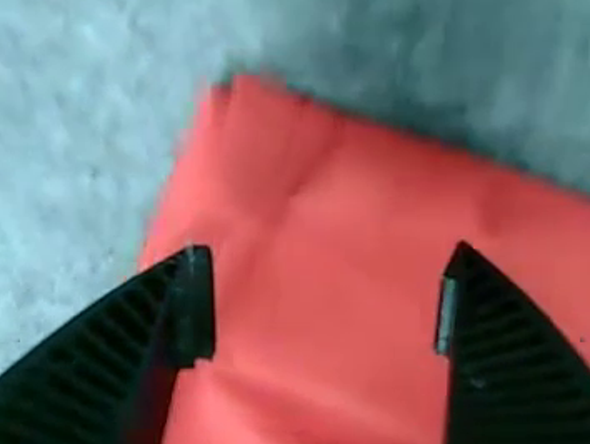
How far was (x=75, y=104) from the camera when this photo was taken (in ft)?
0.444

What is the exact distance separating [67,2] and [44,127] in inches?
1.09

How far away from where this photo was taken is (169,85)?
13.4cm

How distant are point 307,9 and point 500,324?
5.9 centimetres

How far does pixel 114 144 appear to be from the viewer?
0.467 ft

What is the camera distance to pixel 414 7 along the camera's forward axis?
128 millimetres

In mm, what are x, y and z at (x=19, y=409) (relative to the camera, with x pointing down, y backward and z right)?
(22, -92, -33)

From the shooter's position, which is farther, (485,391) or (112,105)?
(112,105)

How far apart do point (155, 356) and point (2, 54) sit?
6.0 centimetres

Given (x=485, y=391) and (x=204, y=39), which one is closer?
(x=485, y=391)

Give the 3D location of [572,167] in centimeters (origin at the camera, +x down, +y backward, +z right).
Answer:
(-1.1, -15.5, 5.5)

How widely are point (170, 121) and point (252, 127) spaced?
0.016 meters

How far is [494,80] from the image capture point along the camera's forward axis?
0.460 feet

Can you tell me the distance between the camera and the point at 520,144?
0.150m

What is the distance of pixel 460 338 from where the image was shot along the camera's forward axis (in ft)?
0.355

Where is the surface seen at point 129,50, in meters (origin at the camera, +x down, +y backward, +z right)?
(-0.030, -0.128, -0.029)

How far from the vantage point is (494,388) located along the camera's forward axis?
0.098 m

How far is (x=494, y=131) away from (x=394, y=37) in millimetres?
30

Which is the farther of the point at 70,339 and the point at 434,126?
the point at 434,126

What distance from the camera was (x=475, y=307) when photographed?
114 millimetres
